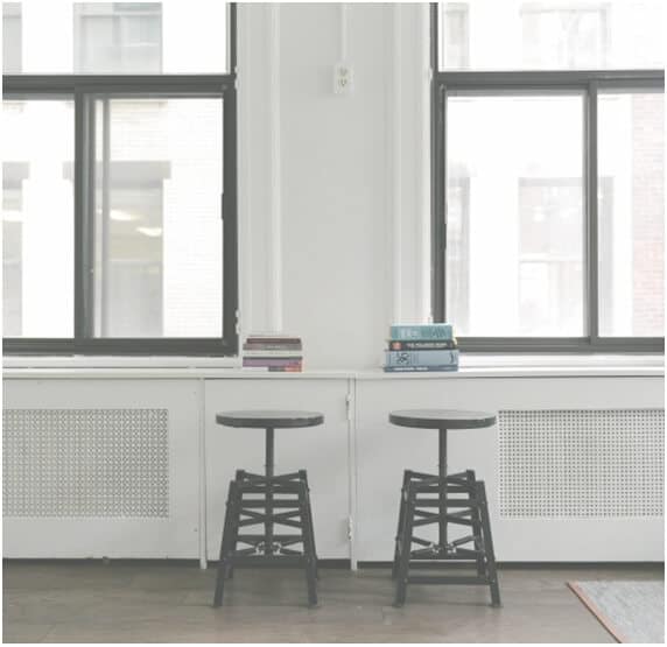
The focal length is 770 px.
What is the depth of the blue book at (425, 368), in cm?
328.9
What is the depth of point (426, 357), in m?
3.305
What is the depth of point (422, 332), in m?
3.346
